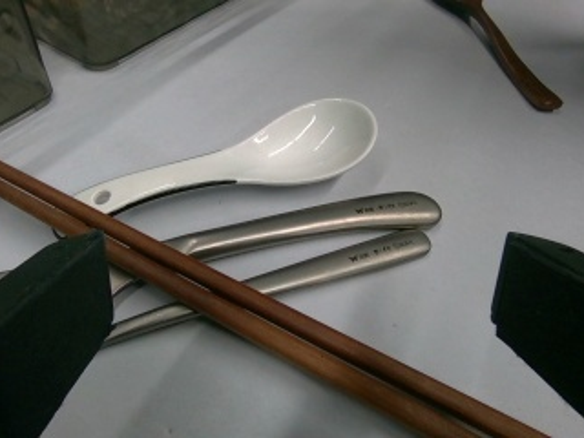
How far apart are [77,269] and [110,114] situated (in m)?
0.14

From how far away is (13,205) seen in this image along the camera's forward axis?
14.3 cm

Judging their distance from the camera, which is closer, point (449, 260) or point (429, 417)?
point (429, 417)

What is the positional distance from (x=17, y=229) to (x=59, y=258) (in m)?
0.09

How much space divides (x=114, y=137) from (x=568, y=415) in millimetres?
200

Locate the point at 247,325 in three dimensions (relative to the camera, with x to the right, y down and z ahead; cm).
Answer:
(-1.4, 3.2, 11.8)

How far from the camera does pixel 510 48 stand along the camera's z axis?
10.69 inches

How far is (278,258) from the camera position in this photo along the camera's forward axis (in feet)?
0.49

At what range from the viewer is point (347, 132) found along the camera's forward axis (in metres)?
0.17

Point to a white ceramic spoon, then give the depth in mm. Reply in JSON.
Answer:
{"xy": [281, 152], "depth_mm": 168}

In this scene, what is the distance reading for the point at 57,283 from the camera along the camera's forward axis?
0.06 metres

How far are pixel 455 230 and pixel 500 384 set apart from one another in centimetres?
6.3

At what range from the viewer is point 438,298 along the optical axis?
151 mm

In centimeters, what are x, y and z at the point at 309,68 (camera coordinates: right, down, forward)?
(1.0, -8.8, 23.2)

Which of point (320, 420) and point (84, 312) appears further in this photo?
point (320, 420)

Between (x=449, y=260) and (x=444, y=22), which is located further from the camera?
(x=444, y=22)

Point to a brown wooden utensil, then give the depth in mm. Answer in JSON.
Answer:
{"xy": [519, 62], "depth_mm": 262}

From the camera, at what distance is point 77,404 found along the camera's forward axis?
4.24 inches

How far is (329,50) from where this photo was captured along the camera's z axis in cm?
24.8
